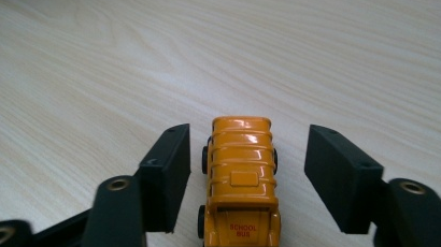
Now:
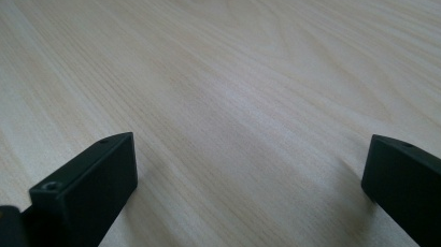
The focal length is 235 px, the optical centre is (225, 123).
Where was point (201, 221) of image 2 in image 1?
[43, 147]
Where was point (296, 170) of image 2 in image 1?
[107, 109]
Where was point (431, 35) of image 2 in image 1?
[212, 17]
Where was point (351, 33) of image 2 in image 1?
[159, 23]
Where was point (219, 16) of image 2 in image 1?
[68, 25]
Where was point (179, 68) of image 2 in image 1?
[34, 63]
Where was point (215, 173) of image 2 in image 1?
[55, 120]
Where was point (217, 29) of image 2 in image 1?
[66, 34]
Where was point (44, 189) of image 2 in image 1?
on the gripper
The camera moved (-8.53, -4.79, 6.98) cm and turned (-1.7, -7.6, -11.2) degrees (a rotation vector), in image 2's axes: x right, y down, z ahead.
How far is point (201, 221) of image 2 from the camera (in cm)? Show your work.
Same point in image 1: (43, 147)
Lens distortion: small
With the camera's turn undone = (43, 147) rotated by (1.7, 7.6, 11.2) degrees = (88, 108)
Parallax in x = 88 - 201 = -113 px
Pixels from centre = 88 - 225 = -137 px
Depth = (focal length * move right - pixels from centre * move ahead) / parallax = (235 * (-8.53) - (-137) * 6.98) / (-113) = (-2004.55 - (-956.26)) / (-113) = -1048.29 / (-113) = 9.3 cm
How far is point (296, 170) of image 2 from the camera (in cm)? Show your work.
Same point in image 1: (107, 109)
Lens distortion: small
With the camera's turn undone = (107, 109) rotated by (1.7, 7.6, 11.2) degrees = (149, 84)
Parallax in x = 149 - 296 = -147 px
Pixels from centre = 149 - 225 = -76 px
Depth = (focal length * move right - pixels from centre * move ahead) / parallax = (235 * (-8.53) - (-76) * 6.98) / (-147) = (-2004.55 - (-530.48)) / (-147) = -1474.07 / (-147) = 10.0 cm
